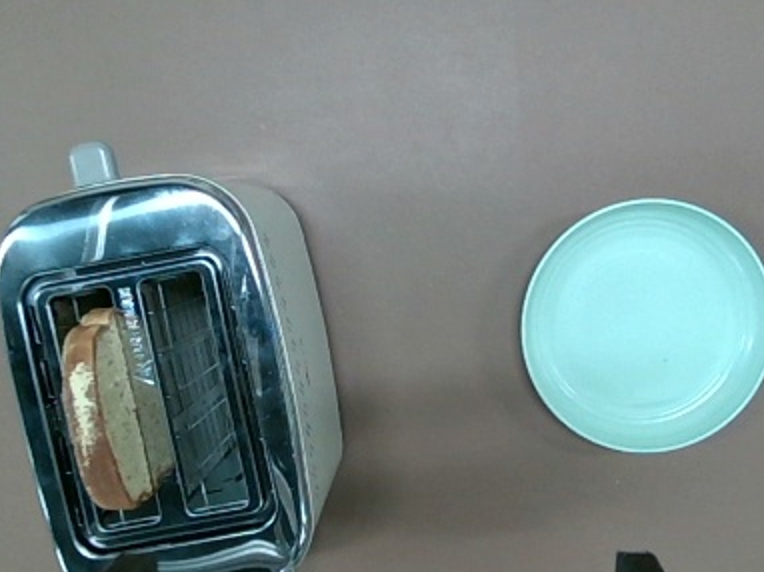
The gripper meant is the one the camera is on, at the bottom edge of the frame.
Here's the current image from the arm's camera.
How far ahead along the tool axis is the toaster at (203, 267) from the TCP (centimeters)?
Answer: Approx. 27 cm.
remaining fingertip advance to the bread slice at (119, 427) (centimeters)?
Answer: Still 24 cm.
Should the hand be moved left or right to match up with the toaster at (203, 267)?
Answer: Going by the photo, left.
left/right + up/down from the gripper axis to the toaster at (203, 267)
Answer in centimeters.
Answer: The sideways and vertical offset from the gripper's axis to the toaster at (203, 267) is 12 cm to the left and 4 cm up.
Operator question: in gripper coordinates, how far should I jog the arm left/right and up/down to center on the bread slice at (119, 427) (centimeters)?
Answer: The gripper should go 16 cm to the left and 4 cm down.
